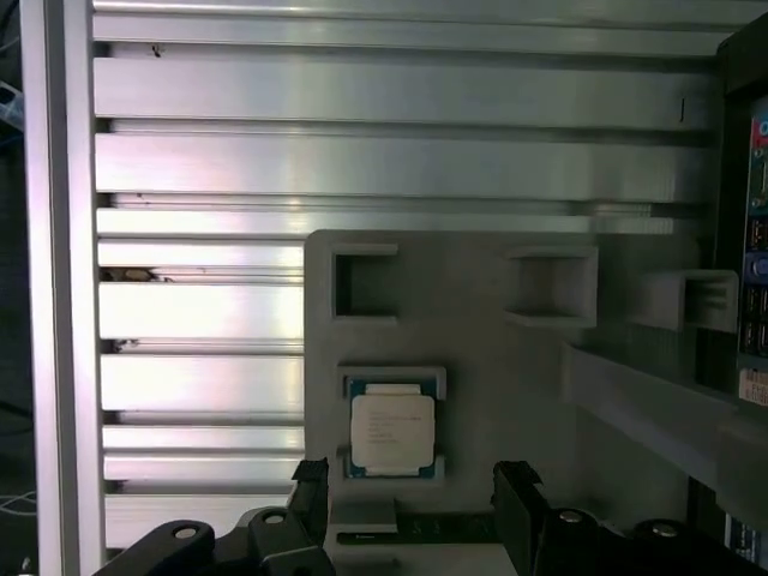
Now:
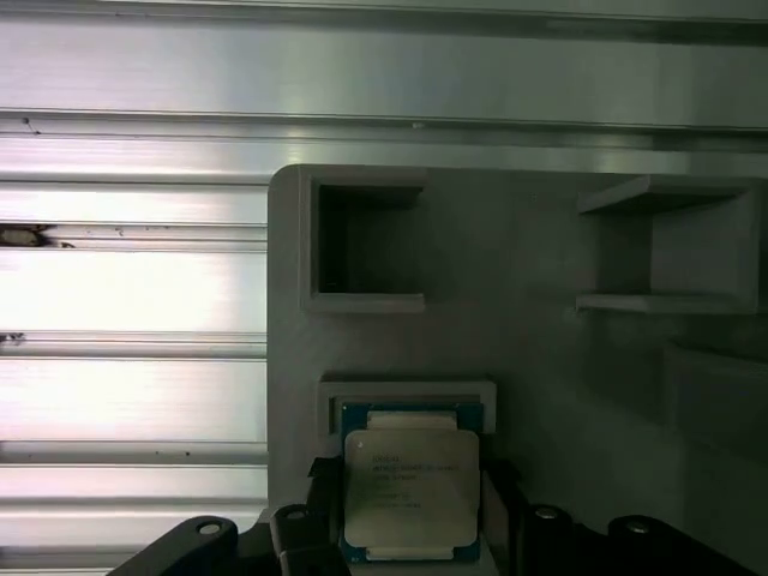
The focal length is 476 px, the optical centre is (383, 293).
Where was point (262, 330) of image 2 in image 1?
[297, 336]
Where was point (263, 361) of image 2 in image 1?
[298, 356]
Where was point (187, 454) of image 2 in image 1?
[249, 419]
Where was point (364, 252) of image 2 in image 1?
[365, 285]
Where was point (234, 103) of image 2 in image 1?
[278, 186]
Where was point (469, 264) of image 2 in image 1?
[434, 292]
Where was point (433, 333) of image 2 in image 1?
[411, 337]
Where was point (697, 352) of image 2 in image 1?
[580, 349]
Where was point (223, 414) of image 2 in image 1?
[272, 392]
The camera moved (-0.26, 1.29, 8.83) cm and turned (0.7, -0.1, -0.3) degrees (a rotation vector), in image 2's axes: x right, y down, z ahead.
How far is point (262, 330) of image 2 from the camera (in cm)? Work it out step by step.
Match in image 1: (297, 336)
Lens distortion: small
With the camera's turn undone = (297, 336) rotated by (-0.7, 0.1, 0.3) degrees = (298, 341)
Parallax in x = 298 - 262 = 36 px
Pixels from centre = 298 - 383 = -85 px
Depth = (focal length * move right - pixels from centre * move ahead) / parallax = (476 * (-0.26) - (-85) * 8.83) / 36 = (-123.76 - (-750.55)) / 36 = 626.79 / 36 = 17.4 cm
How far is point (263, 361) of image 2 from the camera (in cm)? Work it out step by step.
Match in image 1: (298, 356)
Lens distortion: small
With the camera's turn undone = (298, 356) rotated by (-0.7, 0.1, 0.3) degrees = (298, 361)
Parallax in x = 298 - 263 = 35 px
Pixels from centre = 298 - 383 = -85 px
Depth = (focal length * move right - pixels from centre * move ahead) / parallax = (476 * (-0.26) - (-85) * 8.83) / 35 = (-123.76 - (-750.55)) / 35 = 626.79 / 35 = 17.9 cm
